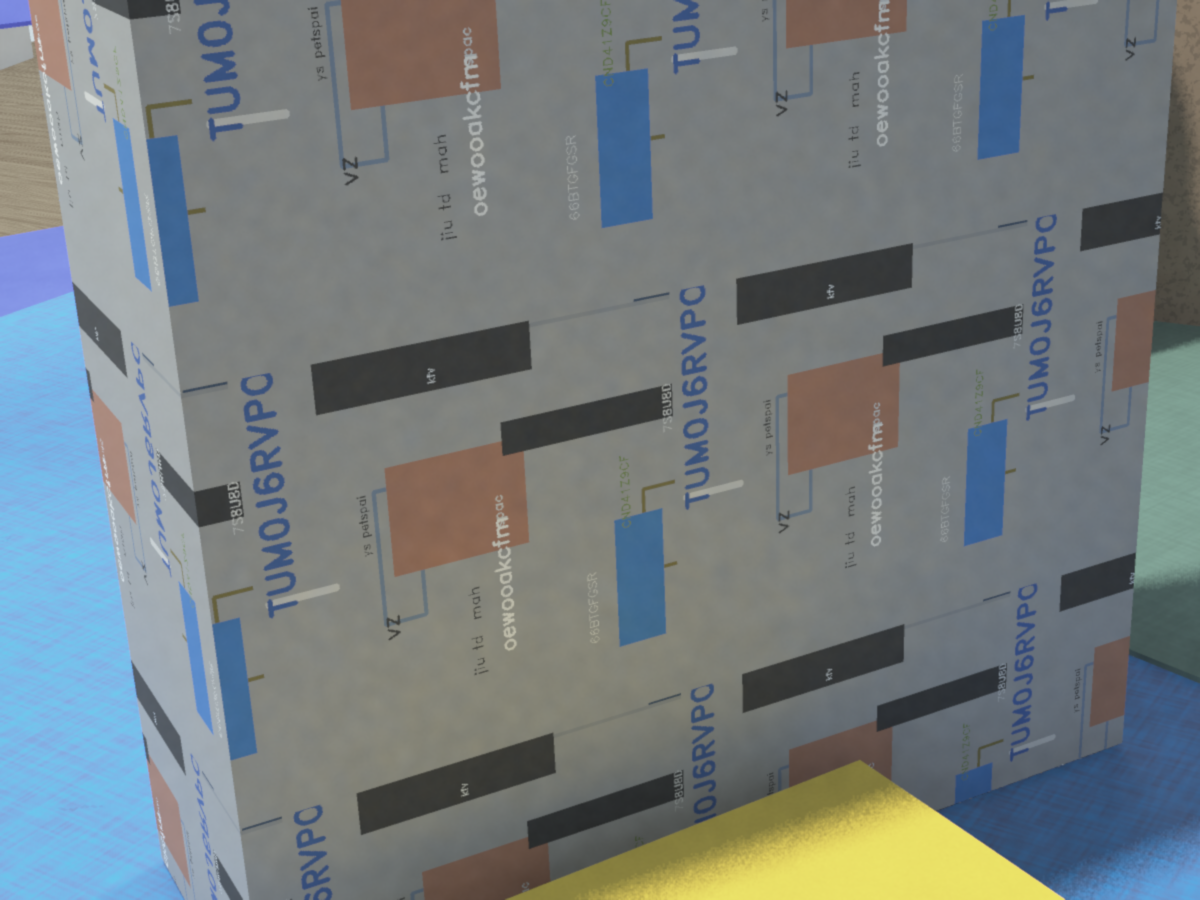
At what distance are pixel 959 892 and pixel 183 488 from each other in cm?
12.5

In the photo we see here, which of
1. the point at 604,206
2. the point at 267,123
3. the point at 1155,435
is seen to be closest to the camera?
the point at 267,123

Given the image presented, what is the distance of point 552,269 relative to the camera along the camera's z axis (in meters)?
0.260

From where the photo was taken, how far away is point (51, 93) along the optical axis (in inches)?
10.74

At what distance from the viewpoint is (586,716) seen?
0.947ft

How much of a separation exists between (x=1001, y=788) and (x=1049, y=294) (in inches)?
3.73

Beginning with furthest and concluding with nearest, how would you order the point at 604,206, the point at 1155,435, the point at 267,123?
the point at 1155,435, the point at 604,206, the point at 267,123

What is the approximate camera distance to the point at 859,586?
307 mm

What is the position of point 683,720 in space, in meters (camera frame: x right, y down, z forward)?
(0.014, 0.044, 0.298)

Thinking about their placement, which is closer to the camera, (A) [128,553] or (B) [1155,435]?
(A) [128,553]

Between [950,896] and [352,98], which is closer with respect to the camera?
[352,98]

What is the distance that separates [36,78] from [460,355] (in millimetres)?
5236

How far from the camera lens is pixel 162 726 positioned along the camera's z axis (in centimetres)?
30.2

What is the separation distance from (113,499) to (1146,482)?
0.896 ft

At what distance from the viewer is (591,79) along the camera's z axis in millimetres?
254

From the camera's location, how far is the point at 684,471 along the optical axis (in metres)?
0.283

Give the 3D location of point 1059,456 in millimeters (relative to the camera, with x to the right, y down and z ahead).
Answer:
(80, 1, 320)

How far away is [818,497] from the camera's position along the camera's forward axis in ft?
0.974

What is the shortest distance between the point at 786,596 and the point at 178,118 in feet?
0.418

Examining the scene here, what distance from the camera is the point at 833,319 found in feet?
0.942

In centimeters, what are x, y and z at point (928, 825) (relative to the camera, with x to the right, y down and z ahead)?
(5.1, 5.8, 28.3)

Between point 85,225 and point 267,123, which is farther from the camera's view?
point 85,225

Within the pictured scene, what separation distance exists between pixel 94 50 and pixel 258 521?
6.6 centimetres
